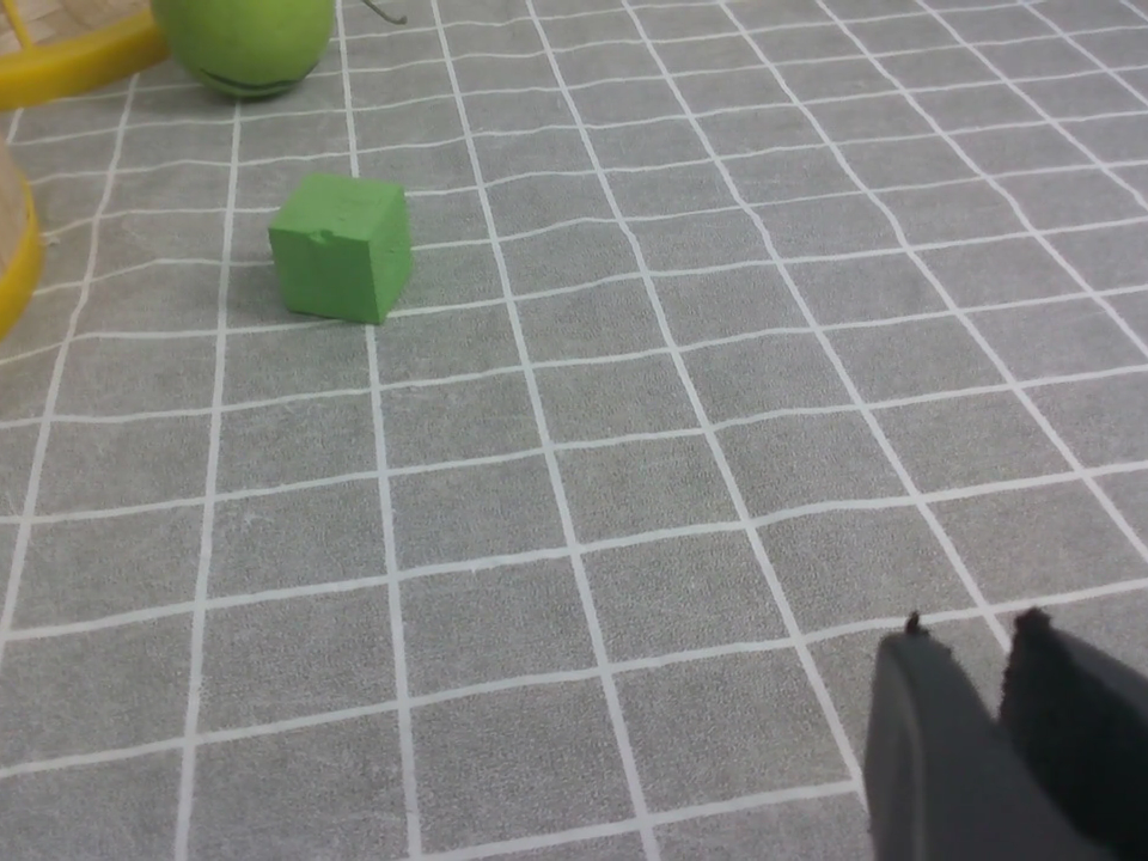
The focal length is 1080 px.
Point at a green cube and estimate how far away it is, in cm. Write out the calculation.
Pixel: (339, 231)
Opposite edges: (269, 236), (410, 258)
Span in pixels = √((410 − 269)² + (258 − 236)²) = 143 px
Actual span ≈ 4.7 cm
Distance = focal length × actual span / span in pixels = 1080 × 4.7 / 143 = 35.5 cm
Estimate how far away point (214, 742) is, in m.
0.251
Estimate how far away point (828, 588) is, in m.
0.276
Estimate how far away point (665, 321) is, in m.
0.359
